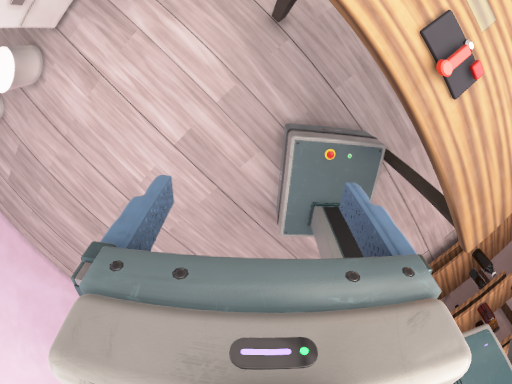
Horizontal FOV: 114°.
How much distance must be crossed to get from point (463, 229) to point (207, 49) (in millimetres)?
1251

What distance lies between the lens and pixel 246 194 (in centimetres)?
144.0

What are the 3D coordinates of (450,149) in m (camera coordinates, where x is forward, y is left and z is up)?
(0.476, -0.453, 0.099)

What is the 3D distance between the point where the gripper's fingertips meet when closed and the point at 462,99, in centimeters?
56.4

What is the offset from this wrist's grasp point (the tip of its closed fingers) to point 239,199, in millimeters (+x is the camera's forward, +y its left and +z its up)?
(1291, 95, -42)

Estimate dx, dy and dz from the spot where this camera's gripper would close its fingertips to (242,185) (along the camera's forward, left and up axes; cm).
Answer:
(124.9, 7.6, 3.6)

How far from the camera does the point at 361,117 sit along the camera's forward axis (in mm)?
1229

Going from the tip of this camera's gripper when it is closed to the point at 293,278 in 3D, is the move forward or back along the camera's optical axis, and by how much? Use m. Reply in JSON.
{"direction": "back", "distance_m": 0.094}

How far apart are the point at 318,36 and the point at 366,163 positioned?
25.20 inches

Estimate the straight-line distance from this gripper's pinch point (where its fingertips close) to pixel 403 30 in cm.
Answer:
46.0

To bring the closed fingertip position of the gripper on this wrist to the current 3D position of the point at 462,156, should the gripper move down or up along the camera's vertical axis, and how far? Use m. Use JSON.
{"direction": "up", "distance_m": 0.087}

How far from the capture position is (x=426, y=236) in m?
1.615

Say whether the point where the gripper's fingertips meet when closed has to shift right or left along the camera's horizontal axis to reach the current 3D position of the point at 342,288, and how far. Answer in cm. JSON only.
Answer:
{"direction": "right", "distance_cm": 2.3}

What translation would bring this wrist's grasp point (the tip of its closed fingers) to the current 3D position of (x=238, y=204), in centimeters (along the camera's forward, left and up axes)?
(130.6, 10.1, -7.1)

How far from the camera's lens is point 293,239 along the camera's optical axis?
159.2 cm

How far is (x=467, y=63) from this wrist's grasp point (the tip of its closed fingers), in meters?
0.565

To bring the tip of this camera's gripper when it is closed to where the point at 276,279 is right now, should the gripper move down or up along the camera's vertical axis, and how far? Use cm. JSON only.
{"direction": "down", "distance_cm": 2.4}

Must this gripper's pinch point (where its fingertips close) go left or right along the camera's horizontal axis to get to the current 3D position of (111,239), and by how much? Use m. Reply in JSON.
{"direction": "left", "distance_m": 0.063}

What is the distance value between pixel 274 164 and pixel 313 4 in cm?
84.8

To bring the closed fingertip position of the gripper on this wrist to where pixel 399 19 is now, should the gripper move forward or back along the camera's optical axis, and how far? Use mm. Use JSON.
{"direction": "forward", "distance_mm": 192}
